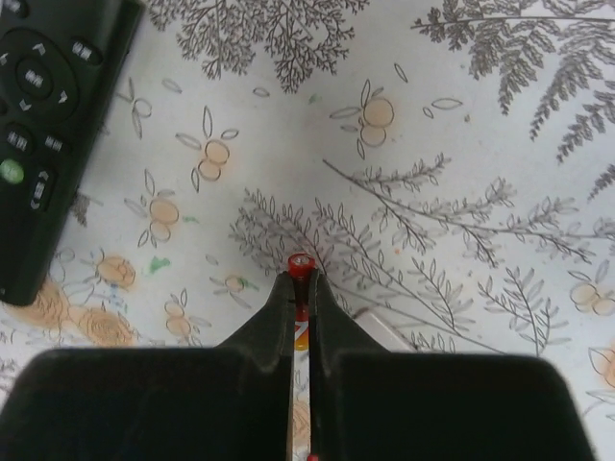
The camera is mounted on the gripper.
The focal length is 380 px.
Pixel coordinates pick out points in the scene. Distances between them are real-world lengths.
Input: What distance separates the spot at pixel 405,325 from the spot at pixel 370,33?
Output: approx. 114 millimetres
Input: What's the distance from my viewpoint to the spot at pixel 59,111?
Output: approx. 129 millimetres
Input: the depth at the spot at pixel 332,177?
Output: approx. 139 millimetres
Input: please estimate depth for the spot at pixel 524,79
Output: approx. 116 millimetres
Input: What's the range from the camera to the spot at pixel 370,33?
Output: approx. 117 millimetres
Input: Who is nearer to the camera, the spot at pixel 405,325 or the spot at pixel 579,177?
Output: the spot at pixel 579,177
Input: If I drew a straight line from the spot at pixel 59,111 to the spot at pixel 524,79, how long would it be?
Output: approx. 154 millimetres
